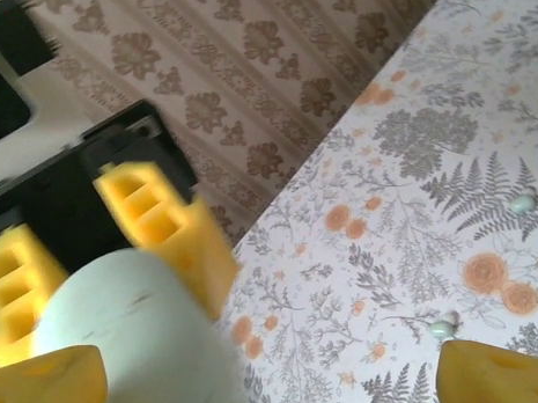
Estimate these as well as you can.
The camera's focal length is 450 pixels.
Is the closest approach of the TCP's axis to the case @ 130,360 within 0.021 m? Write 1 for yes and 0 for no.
0
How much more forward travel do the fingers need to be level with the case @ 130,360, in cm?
Approximately 0.6 cm
